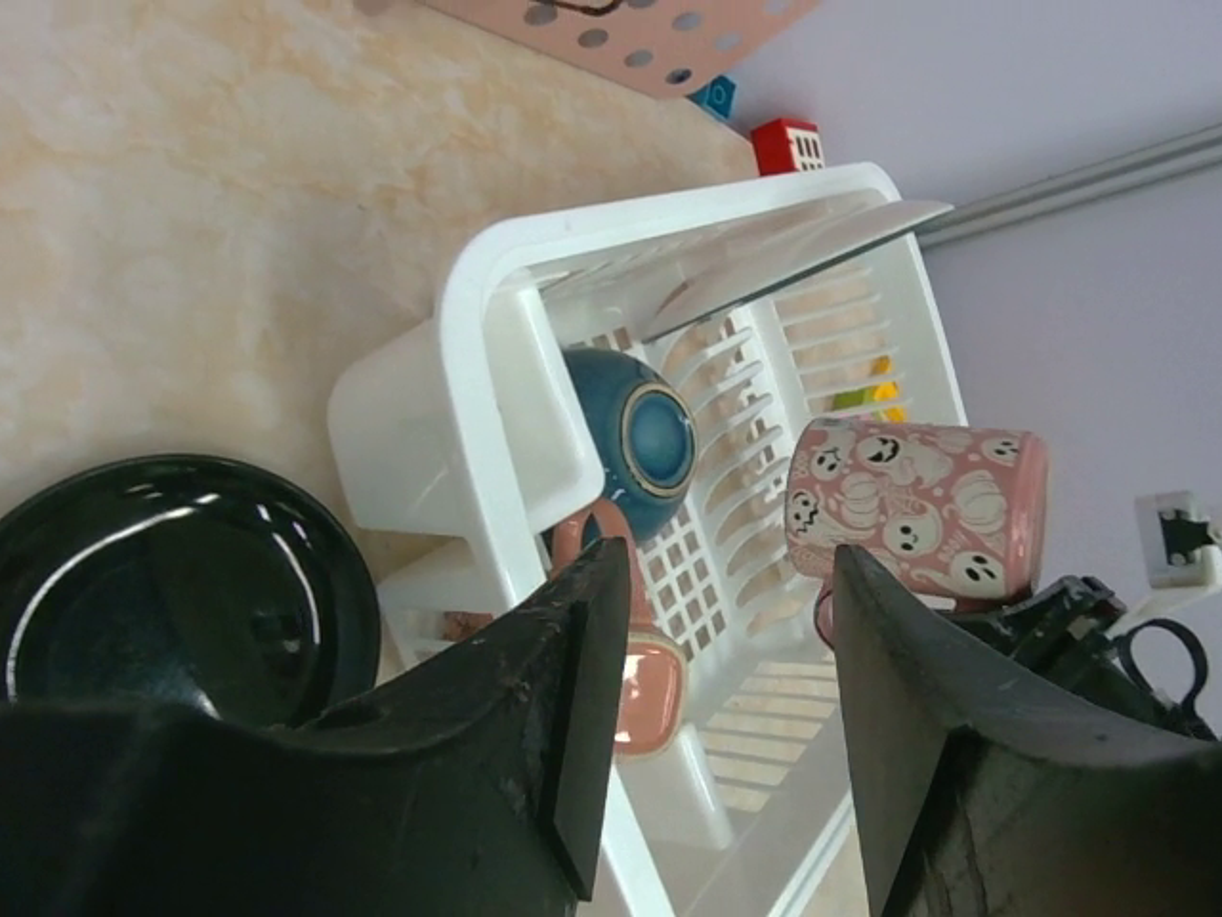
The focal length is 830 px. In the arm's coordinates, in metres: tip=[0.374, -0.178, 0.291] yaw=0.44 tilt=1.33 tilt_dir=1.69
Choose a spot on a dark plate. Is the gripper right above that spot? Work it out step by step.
Dark plate: at (163, 583)
Spot straight below the gripper: (161, 638)
Error right in the image ~ -0.004 m
Error up in the image ~ 0.020 m
Image right, in the arm's axes = (cos(yaw), sin(yaw)) = (cos(0.44), sin(0.44)) = (0.905, 0.426)
Image up, in the arm's axes = (-sin(yaw), cos(yaw)) = (-0.426, 0.905)
Move = error right * image right + error up * image up = -0.004 * (0.905, 0.426) + 0.020 * (-0.426, 0.905) = (-0.012, 0.016) m
New position = tip + move = (0.374, -0.178) + (-0.012, 0.016) = (0.362, -0.162) m
Length of the move = sqrt((-0.012)**2 + 0.016**2) = 0.02000 m
Lined up (within 0.02 m)? 0.02000 >= 0.02, so no
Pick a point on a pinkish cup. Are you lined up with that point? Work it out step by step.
Pinkish cup: at (923, 491)
Spot straight below the gripper: (161, 638)
Error right in the image ~ 0.238 m
Error up in the image ~ 0.076 m
Image right, in the arm's axes = (cos(yaw), sin(yaw)) = (cos(0.44), sin(0.44)) = (0.905, 0.426)
Image up, in the arm's axes = (-sin(yaw), cos(yaw)) = (-0.426, 0.905)
Move = error right * image right + error up * image up = 0.238 * (0.905, 0.426) + 0.076 * (-0.426, 0.905) = (0.183, 0.170) m
New position = tip + move = (0.374, -0.178) + (0.183, 0.170) = (0.557, -0.008) m
Length of the move = sqrt(0.183**2 + 0.170**2) = 0.250 m
Lined up (within 0.02 m)? 0.250 >= 0.02, so no
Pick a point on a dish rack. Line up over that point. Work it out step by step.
Dish rack: at (732, 807)
Spot straight below the gripper: (161, 638)
Error right in the image ~ 0.250 m
Error up in the image ~ -0.071 m
Image right, in the arm's axes = (cos(yaw), sin(yaw)) = (cos(0.44), sin(0.44)) = (0.905, 0.426)
Image up, in the arm's axes = (-sin(yaw), cos(yaw)) = (-0.426, 0.905)
Move = error right * image right + error up * image up = 0.250 * (0.905, 0.426) + (-0.071) * (-0.426, 0.905) = (0.256, 0.042) m
New position = tip + move = (0.374, -0.178) + (0.256, 0.042) = (0.630, -0.136) m
Length of the move = sqrt(0.256**2 + 0.042**2) = 0.259 m
Lined up to begin with (within 0.02 m)? 0.259 >= 0.02, so no
